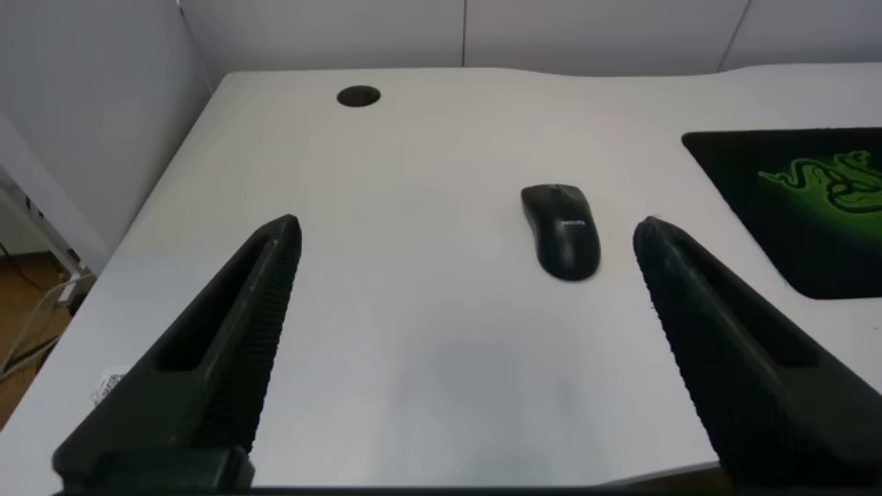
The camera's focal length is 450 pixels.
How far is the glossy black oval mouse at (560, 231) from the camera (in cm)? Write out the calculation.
Real size ≈ 5.1 cm
Edge pixels: (535, 239), (592, 222)
Size in pixels = √((592 - 535)² + (239 - 222)²) = 59 px
Distance = focal length × real size / size in pixels = 450 × 5.1 / 59 = 38.9 cm
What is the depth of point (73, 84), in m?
0.37
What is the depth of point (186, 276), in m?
0.39
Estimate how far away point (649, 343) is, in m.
0.34
